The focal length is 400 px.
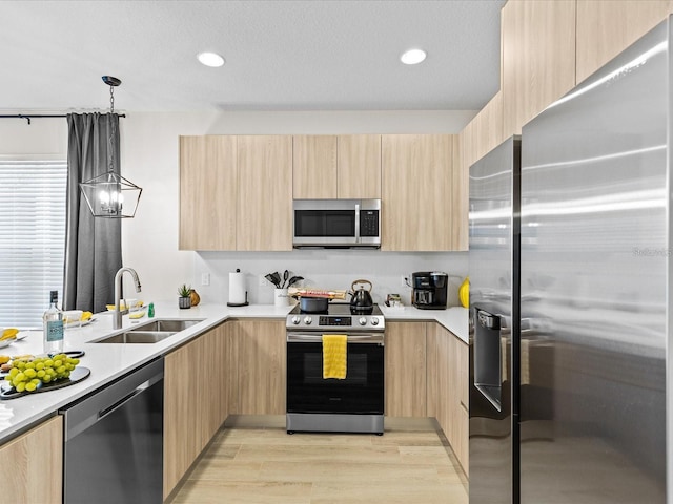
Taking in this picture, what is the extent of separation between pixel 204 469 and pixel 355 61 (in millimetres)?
2828

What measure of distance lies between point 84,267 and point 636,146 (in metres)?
3.91

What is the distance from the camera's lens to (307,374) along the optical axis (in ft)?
9.61

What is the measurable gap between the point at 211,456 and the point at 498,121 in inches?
104

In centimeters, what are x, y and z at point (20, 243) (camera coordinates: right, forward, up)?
(-294, 368, 8)

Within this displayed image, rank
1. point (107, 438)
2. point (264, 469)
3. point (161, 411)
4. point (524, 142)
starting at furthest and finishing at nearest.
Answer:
point (264, 469) > point (161, 411) > point (107, 438) > point (524, 142)

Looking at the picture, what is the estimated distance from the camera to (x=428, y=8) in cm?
209

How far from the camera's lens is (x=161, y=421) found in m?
1.93

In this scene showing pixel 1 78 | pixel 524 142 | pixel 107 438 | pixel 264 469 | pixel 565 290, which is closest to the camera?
pixel 565 290

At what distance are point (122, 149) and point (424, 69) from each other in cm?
273

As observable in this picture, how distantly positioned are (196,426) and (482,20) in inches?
112

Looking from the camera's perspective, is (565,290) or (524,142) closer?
(565,290)

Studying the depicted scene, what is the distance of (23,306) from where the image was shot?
368 centimetres

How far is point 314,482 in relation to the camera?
92.4 inches

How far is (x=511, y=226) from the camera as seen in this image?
1204mm

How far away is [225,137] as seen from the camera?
3301 millimetres

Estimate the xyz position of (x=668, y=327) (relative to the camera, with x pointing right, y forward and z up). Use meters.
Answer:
(0.52, 0.62, -0.12)

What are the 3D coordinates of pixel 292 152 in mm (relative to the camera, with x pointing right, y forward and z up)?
(-362, 3275, 823)

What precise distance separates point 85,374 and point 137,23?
1911 mm

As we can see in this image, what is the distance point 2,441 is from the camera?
41.2 inches

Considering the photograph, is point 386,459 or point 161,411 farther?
point 386,459

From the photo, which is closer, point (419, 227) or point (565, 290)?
point (565, 290)

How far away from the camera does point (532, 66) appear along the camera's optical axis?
1271 mm
